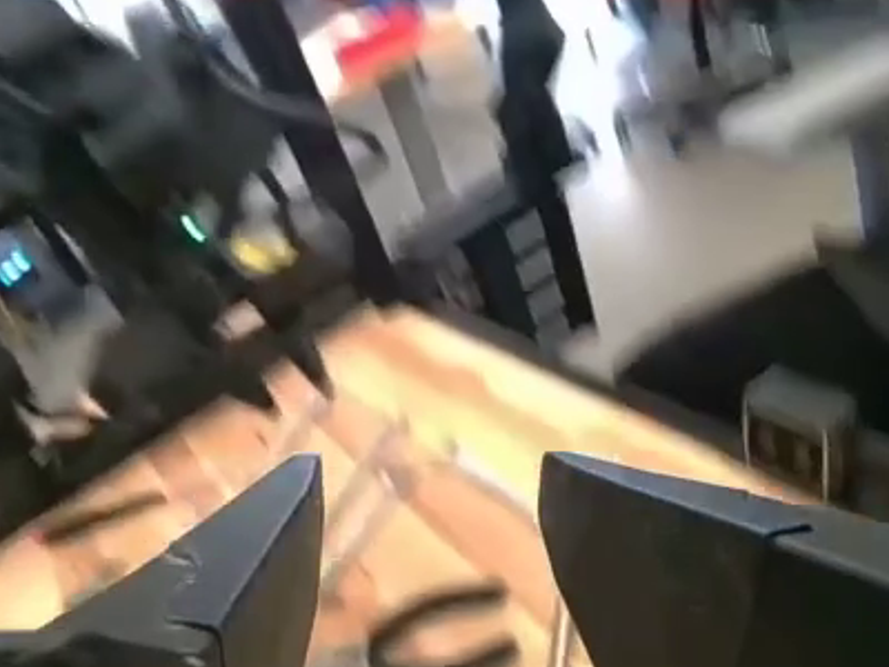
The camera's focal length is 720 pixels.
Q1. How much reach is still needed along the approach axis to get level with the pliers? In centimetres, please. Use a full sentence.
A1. The approach-axis offset between the TCP and the pliers is 19.8 centimetres.

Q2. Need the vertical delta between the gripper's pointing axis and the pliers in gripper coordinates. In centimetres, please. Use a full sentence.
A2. According to the wrist camera, the pliers sit relative to the claw's center line at 21.9 centimetres down.

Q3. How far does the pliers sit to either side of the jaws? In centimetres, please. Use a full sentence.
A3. The sideways correction needed to align the end effector with the pliers is 2.8 centimetres left.

